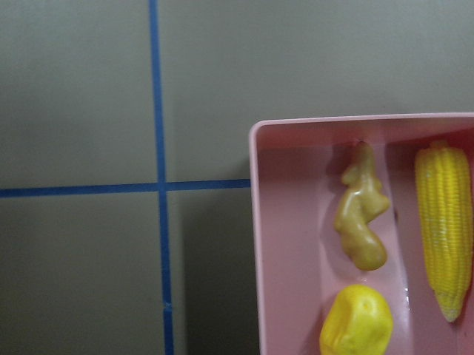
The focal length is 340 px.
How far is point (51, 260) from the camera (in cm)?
39.1
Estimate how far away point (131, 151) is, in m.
0.397
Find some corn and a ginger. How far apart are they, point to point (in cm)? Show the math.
Corn: at (441, 166), depth ≈ 35.1 cm
Ginger: at (363, 203), depth ≈ 36.5 cm
Offset in the image plane ≈ 8.4 cm
Depth offset = 36.5 - 35.1 = 1.4 cm
Total distance = √(offset in the image plane² + depth offset²) = √(8.4² + 1.4²) = 8.5 cm
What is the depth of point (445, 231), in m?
0.349
